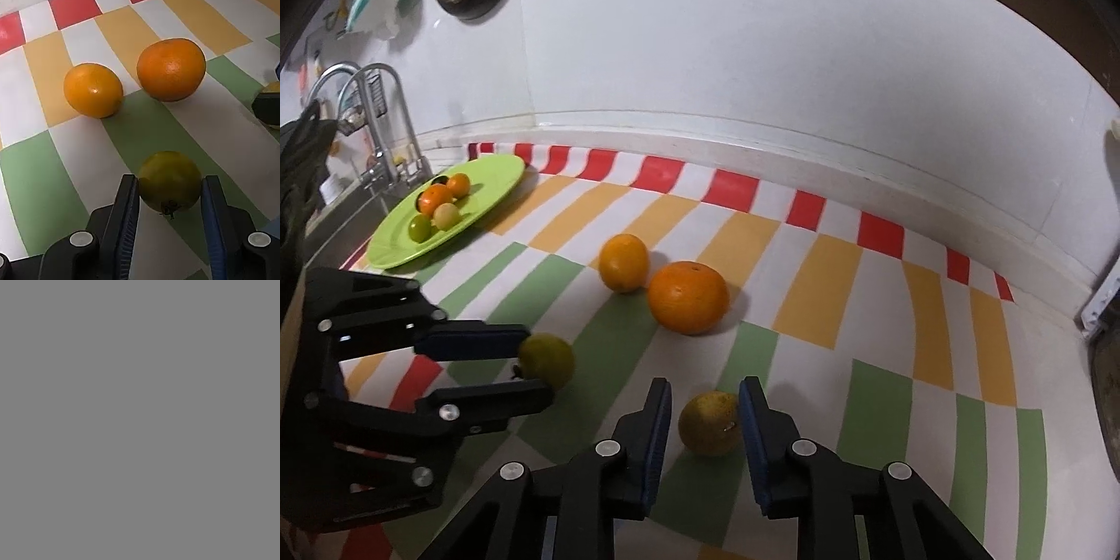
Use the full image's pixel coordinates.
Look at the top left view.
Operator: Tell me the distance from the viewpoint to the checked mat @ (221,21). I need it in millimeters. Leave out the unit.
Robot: 234
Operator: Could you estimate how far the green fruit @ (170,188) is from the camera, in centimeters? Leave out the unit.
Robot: 11.8
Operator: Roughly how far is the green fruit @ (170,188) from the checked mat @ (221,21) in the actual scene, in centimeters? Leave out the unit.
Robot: 17.7
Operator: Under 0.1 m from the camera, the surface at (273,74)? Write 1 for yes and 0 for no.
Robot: 0
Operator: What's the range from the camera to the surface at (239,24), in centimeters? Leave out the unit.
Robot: 23.0
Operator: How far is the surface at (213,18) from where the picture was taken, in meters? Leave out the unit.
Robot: 0.238
